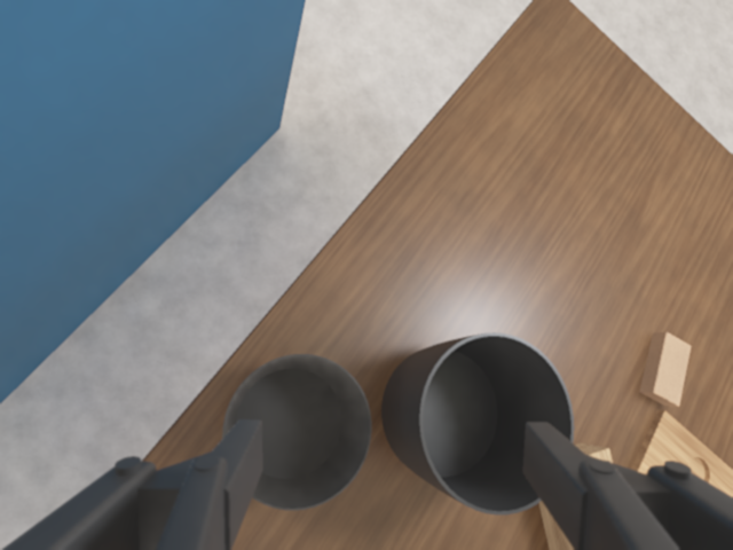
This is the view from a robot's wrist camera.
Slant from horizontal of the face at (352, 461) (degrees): 84
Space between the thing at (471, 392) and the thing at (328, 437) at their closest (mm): 24
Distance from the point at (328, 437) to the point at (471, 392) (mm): 139
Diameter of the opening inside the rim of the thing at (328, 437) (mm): 101
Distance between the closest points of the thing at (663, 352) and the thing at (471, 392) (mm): 167
